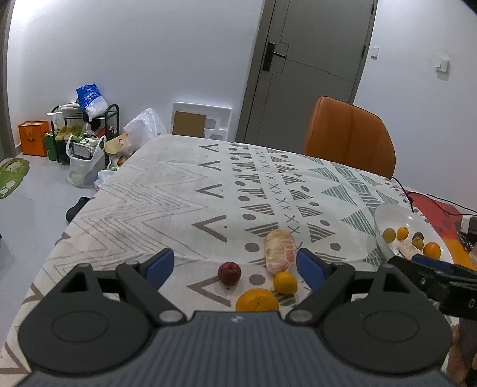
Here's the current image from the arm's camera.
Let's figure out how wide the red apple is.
2.5 cm

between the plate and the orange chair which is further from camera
The orange chair

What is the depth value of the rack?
140.2 cm

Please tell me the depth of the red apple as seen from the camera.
21.0 cm

